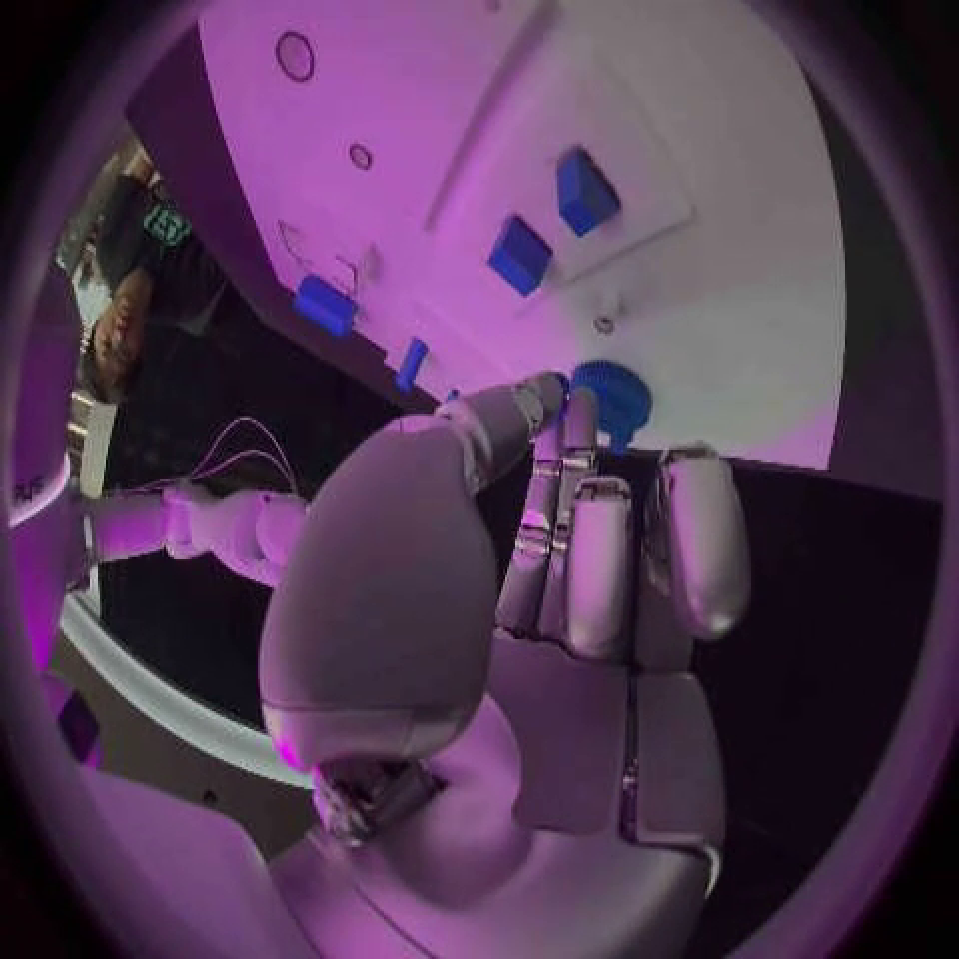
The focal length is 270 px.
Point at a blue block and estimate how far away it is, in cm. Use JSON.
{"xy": [520, 254], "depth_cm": 9.3}
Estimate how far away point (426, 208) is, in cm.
10.1
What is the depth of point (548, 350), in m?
0.178
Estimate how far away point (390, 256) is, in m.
0.151
